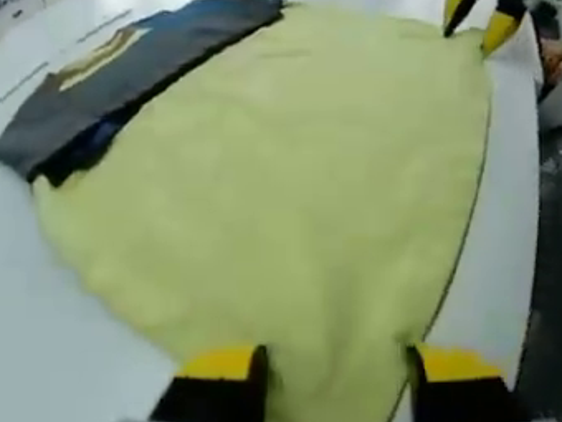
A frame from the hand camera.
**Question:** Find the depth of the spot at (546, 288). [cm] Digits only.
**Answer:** 13.5

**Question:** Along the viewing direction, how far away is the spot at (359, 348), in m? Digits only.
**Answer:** 0.124

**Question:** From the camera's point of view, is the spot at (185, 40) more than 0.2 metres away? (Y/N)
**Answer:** Y

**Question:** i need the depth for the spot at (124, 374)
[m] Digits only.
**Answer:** 0.126

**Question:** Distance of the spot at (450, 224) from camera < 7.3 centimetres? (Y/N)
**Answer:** N

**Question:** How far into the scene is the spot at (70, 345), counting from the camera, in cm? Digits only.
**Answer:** 13.6

